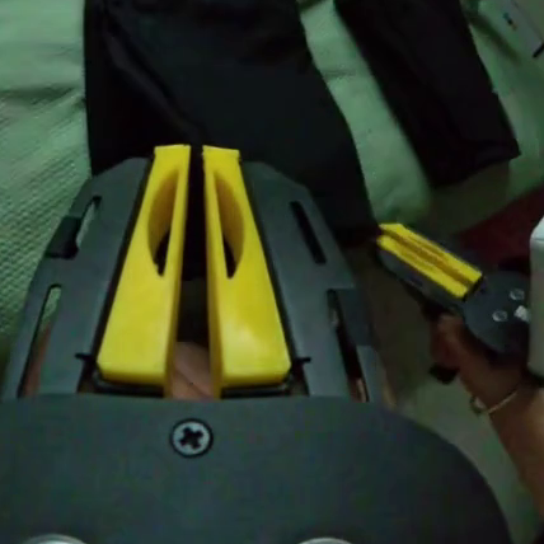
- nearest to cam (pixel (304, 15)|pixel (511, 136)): pixel (304, 15)
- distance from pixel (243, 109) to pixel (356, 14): 333 mm
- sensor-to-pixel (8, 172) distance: 319 mm
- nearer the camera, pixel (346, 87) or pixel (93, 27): pixel (93, 27)
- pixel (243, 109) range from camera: 450 mm
